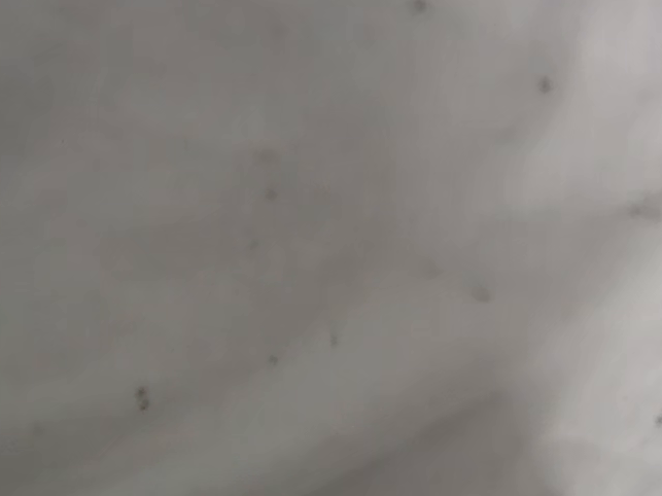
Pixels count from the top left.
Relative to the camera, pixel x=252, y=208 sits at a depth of 9cm.
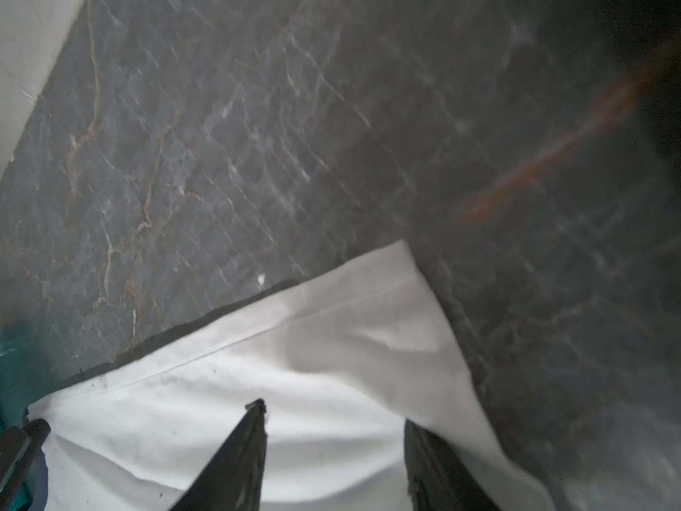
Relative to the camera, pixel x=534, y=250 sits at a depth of 7cm.
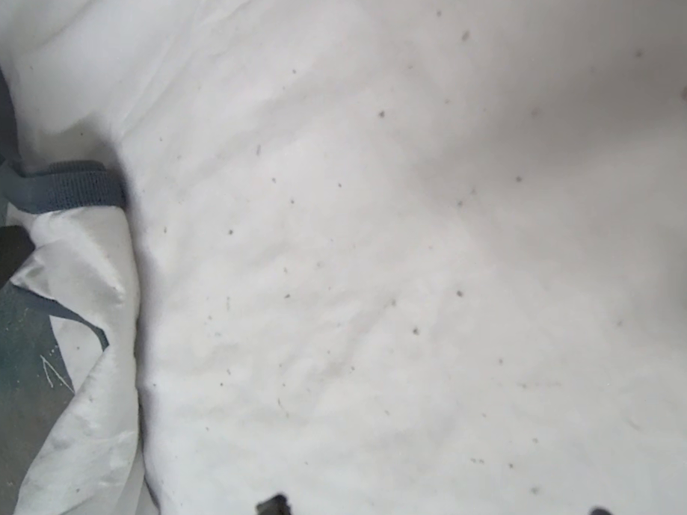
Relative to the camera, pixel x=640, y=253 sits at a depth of 12cm.
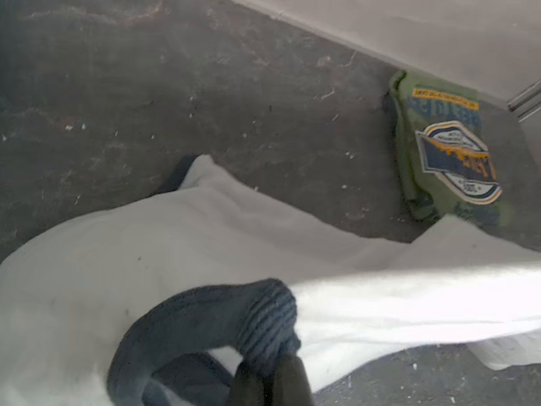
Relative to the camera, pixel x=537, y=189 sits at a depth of 84cm.
